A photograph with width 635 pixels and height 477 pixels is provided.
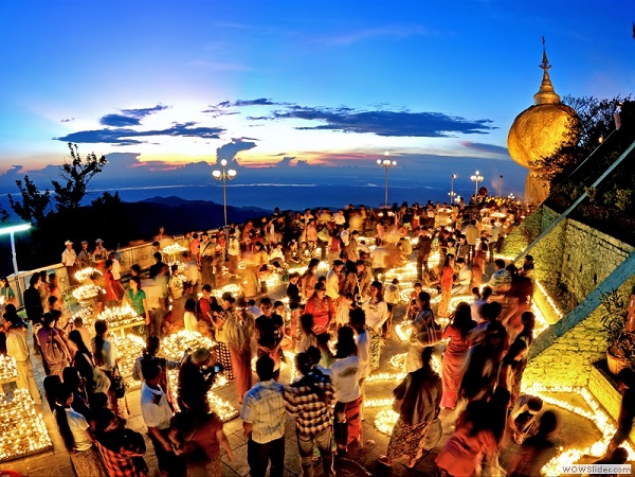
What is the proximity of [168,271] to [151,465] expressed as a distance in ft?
16.5

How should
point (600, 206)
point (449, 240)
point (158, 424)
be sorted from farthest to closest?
point (449, 240) → point (600, 206) → point (158, 424)

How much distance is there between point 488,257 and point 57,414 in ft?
50.7

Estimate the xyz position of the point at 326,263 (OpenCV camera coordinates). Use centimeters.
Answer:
(32, 87, 1744)

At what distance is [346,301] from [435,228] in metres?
11.6

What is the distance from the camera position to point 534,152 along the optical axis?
26844 millimetres

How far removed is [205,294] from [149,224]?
75549mm

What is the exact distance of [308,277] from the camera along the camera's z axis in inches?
392

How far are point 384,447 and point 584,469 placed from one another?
7.71 feet

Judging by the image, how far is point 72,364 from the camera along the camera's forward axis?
6.76m

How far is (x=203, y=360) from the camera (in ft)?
16.8

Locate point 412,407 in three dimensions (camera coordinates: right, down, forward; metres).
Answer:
(0.99, 1.77, 5.19)

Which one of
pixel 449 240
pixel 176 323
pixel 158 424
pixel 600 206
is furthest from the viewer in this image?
pixel 449 240

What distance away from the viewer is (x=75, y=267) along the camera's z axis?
14078 mm

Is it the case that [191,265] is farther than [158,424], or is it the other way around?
[191,265]

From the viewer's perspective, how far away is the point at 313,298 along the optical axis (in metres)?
8.20

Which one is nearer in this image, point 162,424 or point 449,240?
point 162,424

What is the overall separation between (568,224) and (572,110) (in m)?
15.3

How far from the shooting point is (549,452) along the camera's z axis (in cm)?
414

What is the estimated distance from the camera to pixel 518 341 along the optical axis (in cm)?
590

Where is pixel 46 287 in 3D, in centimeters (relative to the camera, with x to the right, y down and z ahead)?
(-580, 105, 1059)

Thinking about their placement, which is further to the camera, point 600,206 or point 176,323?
point 600,206

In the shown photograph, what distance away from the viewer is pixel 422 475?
5.74 m
